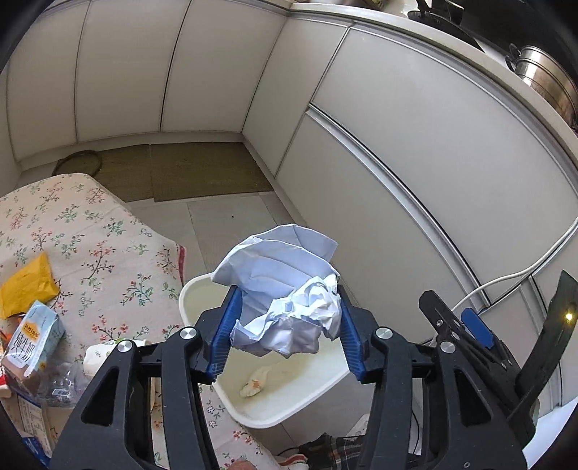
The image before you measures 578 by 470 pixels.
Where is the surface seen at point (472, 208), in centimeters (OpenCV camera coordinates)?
(34.7, -5.3, 31.2)

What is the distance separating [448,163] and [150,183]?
0.893 metres

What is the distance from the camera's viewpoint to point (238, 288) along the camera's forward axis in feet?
0.374

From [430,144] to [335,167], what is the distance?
0.899 feet

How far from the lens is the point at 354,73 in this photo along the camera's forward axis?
454 millimetres

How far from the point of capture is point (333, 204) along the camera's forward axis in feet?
2.017

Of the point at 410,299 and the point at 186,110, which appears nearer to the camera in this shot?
the point at 410,299

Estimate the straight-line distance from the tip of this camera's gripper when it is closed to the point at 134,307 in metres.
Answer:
0.225

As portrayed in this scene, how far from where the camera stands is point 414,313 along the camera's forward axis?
0.444 metres

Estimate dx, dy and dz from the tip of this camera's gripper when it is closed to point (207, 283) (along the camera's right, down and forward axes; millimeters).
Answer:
(-115, 32, 167)

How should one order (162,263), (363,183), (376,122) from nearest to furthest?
(162,263)
(376,122)
(363,183)

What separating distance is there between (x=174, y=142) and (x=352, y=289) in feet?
3.150

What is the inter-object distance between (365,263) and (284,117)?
56.3cm

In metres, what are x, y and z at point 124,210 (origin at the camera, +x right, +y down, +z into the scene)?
(-0.285, -0.045, 0.309)

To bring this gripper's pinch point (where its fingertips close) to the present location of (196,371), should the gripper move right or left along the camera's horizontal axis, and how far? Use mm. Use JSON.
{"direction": "left", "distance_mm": 30}

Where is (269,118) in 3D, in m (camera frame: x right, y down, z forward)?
(-0.075, -0.467, 0.795)

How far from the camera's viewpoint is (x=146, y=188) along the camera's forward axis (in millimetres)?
669

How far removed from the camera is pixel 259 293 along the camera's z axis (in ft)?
0.382

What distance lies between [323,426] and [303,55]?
1.111 metres

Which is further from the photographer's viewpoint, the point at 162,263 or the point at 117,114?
the point at 117,114

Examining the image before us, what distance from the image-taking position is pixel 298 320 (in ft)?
0.306

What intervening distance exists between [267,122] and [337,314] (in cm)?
87.6

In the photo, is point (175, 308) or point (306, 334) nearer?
point (306, 334)

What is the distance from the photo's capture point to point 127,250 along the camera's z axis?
0.266 m

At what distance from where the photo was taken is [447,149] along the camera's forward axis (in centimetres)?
33.2

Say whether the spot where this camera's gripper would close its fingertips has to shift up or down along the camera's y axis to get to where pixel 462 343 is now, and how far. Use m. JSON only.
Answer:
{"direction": "down", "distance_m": 0.030}

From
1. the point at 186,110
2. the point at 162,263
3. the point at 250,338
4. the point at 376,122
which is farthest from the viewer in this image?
the point at 186,110
